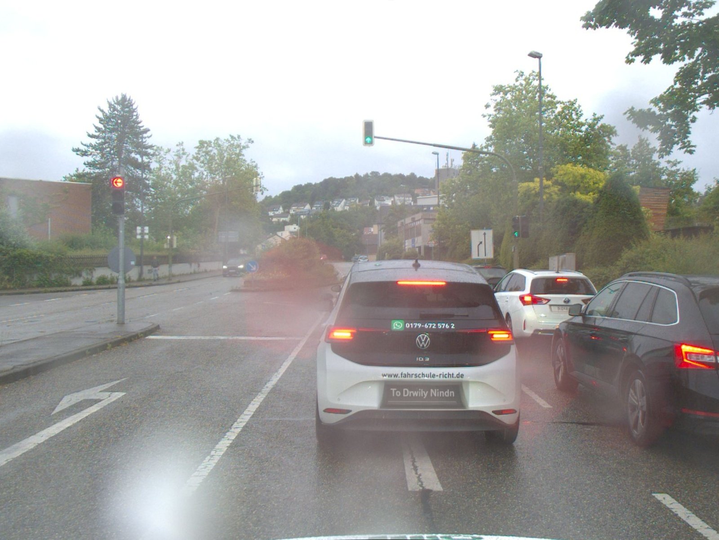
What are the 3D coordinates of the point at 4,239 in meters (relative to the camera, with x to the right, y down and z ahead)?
(-20.37, -1.66, 42.47)

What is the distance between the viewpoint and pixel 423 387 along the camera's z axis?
5680mm

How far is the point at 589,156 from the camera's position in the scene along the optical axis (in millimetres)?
55891

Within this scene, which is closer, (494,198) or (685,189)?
(494,198)

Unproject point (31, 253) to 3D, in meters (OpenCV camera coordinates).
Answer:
(-18.43, -0.88, 41.54)

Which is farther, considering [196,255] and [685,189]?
[685,189]

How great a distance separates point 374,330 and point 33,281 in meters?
40.4

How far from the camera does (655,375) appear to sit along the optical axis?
6.11m

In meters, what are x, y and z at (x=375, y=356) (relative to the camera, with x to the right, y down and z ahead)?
(0.13, 0.66, 5.81)

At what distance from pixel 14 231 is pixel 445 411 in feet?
138

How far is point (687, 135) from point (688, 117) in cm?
40

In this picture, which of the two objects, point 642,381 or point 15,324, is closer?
point 642,381

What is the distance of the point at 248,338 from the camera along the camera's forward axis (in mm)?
14952

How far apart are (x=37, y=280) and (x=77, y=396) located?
120 feet

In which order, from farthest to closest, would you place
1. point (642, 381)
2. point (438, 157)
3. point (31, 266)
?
point (438, 157) > point (31, 266) > point (642, 381)

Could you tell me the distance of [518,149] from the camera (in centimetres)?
5603

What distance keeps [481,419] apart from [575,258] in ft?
73.4

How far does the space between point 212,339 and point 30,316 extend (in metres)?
9.63

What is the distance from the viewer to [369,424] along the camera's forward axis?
568cm

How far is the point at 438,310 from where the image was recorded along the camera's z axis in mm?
5752

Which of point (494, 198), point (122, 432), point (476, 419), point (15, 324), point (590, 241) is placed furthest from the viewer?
point (494, 198)

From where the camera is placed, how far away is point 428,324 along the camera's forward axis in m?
5.77

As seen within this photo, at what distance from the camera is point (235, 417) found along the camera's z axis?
24.1ft
